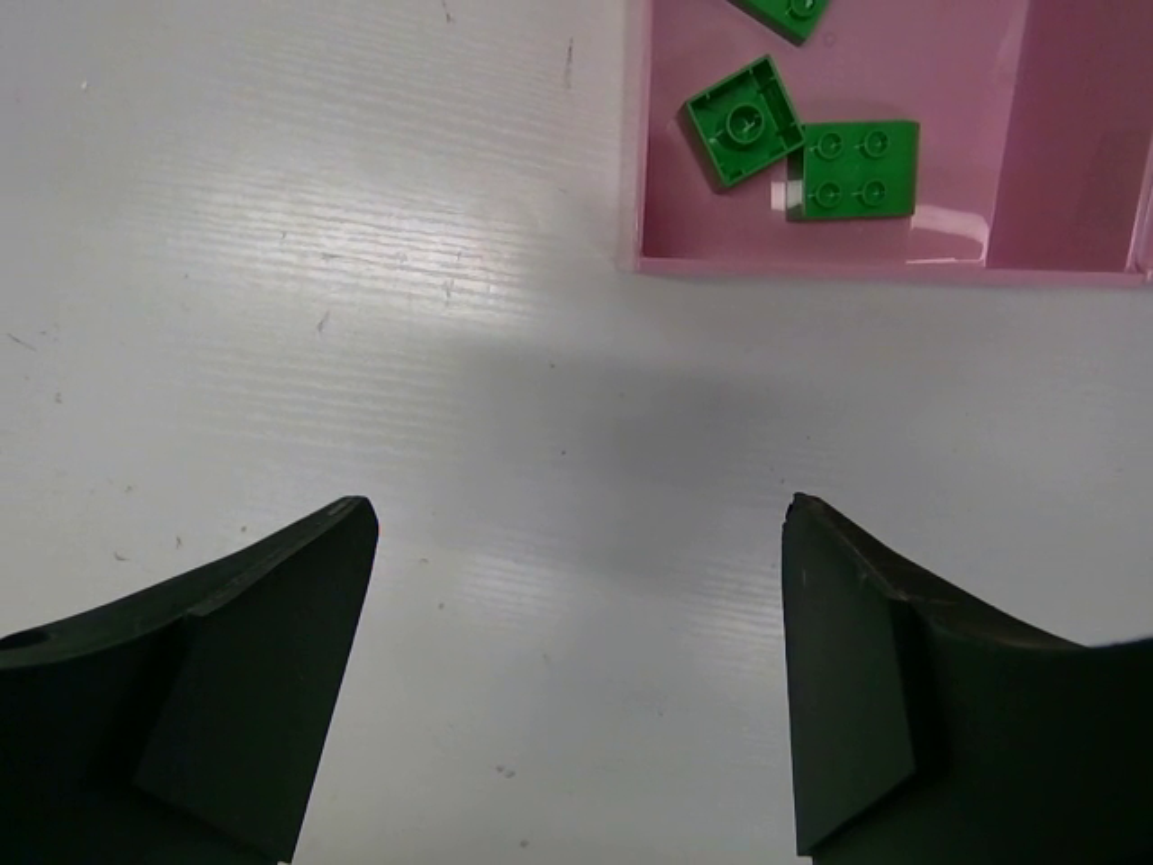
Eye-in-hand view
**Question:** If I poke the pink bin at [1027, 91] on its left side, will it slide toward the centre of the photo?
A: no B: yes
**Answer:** A

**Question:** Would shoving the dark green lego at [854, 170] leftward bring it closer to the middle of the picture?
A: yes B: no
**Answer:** A

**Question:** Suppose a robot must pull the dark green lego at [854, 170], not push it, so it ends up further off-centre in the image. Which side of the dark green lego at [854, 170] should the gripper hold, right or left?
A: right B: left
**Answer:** A

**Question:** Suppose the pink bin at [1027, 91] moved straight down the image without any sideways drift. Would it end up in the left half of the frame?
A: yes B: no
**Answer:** B

